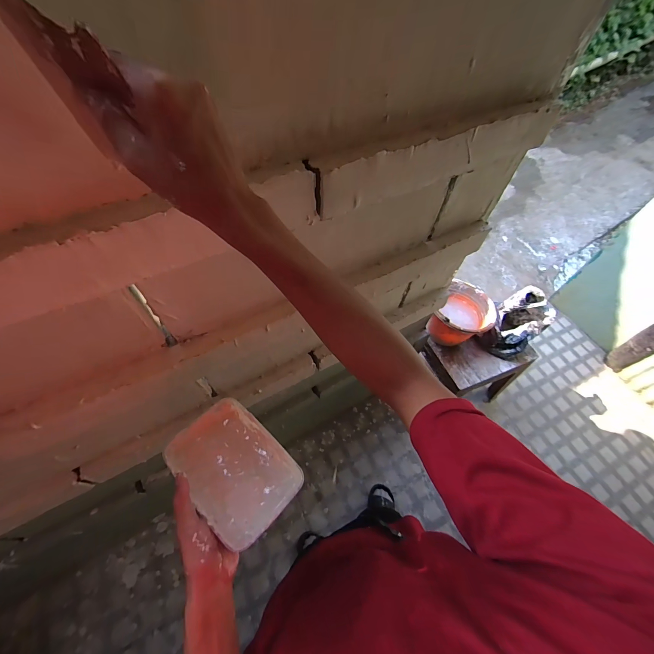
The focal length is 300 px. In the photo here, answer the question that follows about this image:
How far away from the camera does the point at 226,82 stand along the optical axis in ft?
1.026

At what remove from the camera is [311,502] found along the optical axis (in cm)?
134.9

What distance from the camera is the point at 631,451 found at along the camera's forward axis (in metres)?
1.452

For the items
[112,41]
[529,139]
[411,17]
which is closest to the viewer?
[112,41]

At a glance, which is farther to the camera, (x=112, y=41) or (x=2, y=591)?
(x=2, y=591)

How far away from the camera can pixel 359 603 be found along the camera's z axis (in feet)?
1.016

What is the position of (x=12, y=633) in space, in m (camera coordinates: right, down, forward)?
(-1.047, 1.020, 1.000)

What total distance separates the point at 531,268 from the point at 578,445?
1.255 meters

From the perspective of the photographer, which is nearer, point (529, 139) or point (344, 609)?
point (344, 609)

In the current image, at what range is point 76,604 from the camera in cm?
110.7

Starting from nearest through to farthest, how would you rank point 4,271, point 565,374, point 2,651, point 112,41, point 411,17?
1. point 112,41
2. point 4,271
3. point 411,17
4. point 2,651
5. point 565,374

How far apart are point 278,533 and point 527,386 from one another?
1.502m

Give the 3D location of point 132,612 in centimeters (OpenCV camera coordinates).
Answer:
(-71.0, 104.3, 109.8)

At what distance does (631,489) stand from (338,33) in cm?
200.3

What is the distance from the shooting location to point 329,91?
14.30 inches

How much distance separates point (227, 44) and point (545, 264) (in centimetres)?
257.4

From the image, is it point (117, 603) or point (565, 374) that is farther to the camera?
point (565, 374)

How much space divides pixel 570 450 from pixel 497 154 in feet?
5.189

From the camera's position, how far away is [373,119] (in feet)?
1.371

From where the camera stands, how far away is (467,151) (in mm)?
503

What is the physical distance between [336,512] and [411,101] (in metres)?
1.457

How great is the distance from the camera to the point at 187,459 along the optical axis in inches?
15.86

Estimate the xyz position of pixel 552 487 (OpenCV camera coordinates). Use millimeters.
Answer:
(156, 111, 208)
